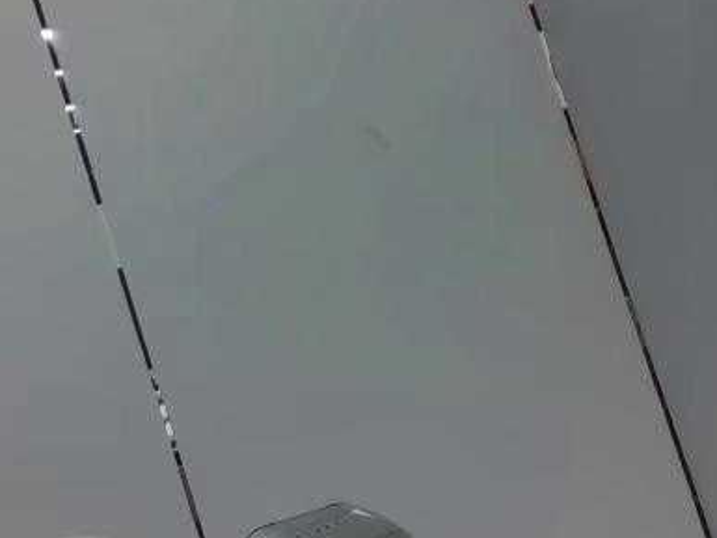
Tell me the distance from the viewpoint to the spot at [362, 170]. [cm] Roughly 94.0 centimetres
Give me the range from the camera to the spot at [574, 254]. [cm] Roughly 98.2 centimetres
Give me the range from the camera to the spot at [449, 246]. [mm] Roughly 956 millimetres
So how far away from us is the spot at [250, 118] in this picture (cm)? Roughly 91.8 centimetres
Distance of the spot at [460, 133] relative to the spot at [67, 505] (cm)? Roughly 43.8 centimetres
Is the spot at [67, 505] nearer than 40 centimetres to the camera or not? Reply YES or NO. NO
